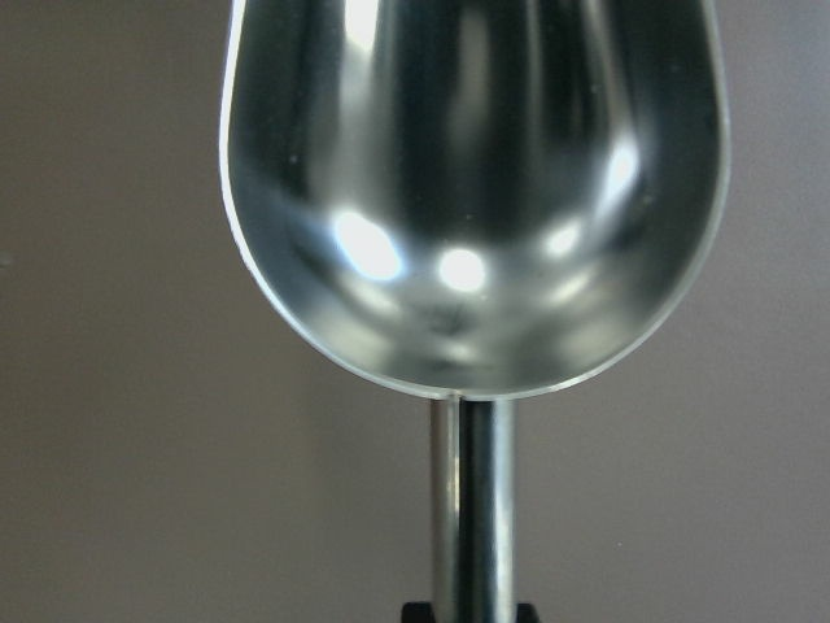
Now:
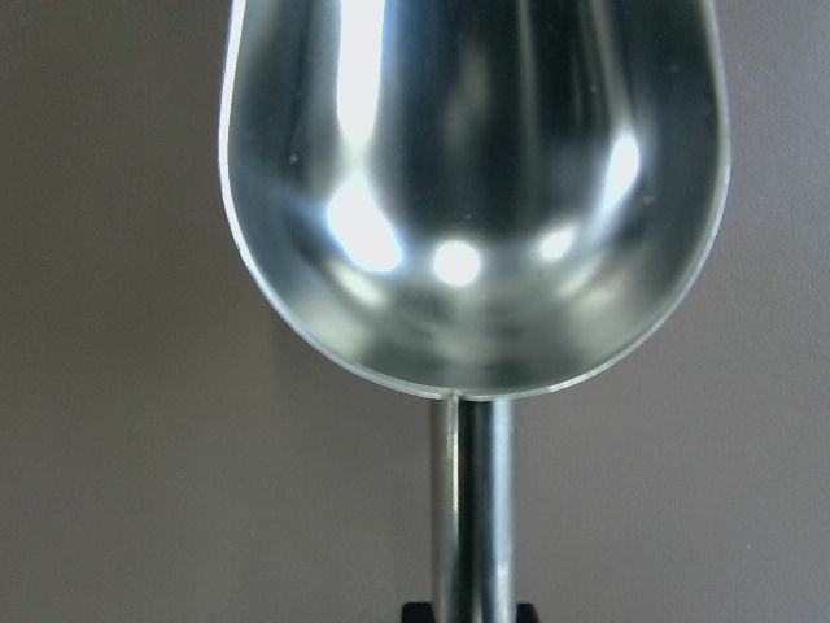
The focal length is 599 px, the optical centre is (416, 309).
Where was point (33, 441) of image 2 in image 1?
[42, 498]
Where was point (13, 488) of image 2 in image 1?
[26, 537]
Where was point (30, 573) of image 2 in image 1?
[39, 605]
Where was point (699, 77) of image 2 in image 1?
moved
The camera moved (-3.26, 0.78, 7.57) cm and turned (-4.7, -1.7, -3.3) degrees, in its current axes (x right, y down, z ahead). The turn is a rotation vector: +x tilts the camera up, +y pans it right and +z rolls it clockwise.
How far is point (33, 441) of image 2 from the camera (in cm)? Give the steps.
In image 1: (42, 498)
Lens distortion: small
With the camera's turn undone = (42, 498) rotated by (4.7, 1.7, 3.3) degrees = (65, 422)
Disparity in x = 65 - 33 = 32 px
Pixels from centre = 65 - 416 = -351 px
Depth = (focal length * move right - pixels from centre * move ahead) / disparity = (599 * (-3.26) - (-351) * 7.57) / 32 = (-1952.74 - (-2657.07)) / 32 = 704.33 / 32 = 22.0 cm
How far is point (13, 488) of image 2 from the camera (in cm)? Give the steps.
In image 1: (26, 537)
Lens distortion: small
With the camera's turn undone = (26, 537) rotated by (4.7, 1.7, 3.3) degrees = (50, 458)
Disparity in x = 50 - 13 = 37 px
Pixels from centre = 50 - 416 = -366 px
Depth = (focal length * move right - pixels from centre * move ahead) / disparity = (599 * (-3.26) - (-366) * 7.57) / 37 = (-1952.74 - (-2770.62)) / 37 = 817.88 / 37 = 22.1 cm
